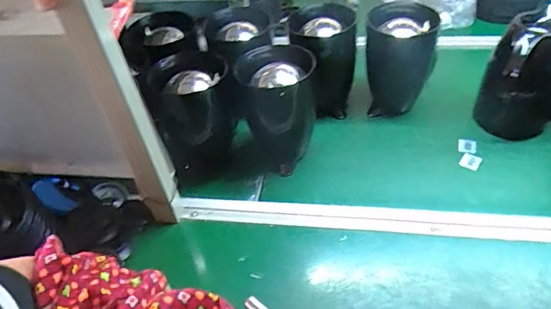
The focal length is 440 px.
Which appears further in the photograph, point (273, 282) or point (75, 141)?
point (75, 141)

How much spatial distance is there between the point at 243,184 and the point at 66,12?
380mm

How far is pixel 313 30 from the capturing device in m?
0.820

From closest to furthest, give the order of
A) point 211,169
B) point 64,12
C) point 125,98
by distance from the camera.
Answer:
point 64,12 → point 125,98 → point 211,169

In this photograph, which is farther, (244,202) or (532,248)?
(244,202)

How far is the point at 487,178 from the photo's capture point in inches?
28.64

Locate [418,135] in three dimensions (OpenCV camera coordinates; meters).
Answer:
(0.264, -0.035, 0.802)

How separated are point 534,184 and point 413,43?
31.0 centimetres

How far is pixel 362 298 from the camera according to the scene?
1.959ft

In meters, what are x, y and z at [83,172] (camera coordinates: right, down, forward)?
(-0.317, 0.030, 0.738)

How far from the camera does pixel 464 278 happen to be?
0.597m

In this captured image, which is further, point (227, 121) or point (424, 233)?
point (227, 121)

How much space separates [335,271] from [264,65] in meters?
0.348

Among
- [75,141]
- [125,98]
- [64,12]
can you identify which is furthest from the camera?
[75,141]

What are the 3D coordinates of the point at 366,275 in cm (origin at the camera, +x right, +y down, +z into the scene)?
(13.0, 17.2, 62.1)

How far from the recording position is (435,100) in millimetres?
867

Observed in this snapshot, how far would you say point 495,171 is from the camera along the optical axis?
739 mm

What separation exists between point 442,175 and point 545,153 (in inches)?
7.43

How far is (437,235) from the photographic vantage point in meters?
0.662

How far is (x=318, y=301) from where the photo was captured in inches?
23.78

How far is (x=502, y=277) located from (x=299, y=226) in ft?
0.976

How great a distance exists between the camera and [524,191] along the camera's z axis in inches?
27.76

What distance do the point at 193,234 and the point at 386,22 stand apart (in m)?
0.503
